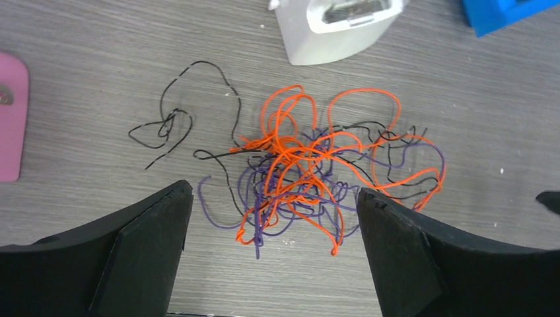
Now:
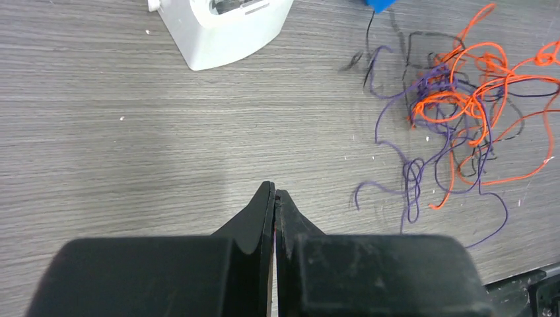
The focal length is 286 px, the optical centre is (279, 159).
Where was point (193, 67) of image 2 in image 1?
[292, 62]
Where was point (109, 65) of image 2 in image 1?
[227, 49]
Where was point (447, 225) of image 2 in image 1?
hidden
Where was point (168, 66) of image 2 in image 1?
[272, 57]
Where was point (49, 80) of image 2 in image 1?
[183, 55]
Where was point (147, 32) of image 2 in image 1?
[262, 26]
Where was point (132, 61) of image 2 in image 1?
[245, 48]
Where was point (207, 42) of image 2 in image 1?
[311, 44]
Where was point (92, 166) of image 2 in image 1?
[198, 128]
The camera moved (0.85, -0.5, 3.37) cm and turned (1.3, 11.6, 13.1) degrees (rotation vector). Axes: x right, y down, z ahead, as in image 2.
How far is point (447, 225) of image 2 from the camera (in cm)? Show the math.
Match in image 1: hidden, so can't triangulate
Estimated depth ~ 33.9 cm
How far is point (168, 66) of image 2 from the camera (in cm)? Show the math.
Match in image 1: (272, 57)
Lens distortion: small
With the camera's turn undone = (272, 57) rotated by (-1.3, -11.6, -13.1) degrees = (191, 72)
Shift in x = 191 - 168 = 23 px
Pixels from centre = 191 - 279 = -88 px
Depth = (focal length * move right - pixels from centre * move ahead) / shift = (286 * 0.85 - (-88) * 3.37) / 23 = (243.1 - (-296.56)) / 23 = 539.66 / 23 = 23.5 cm
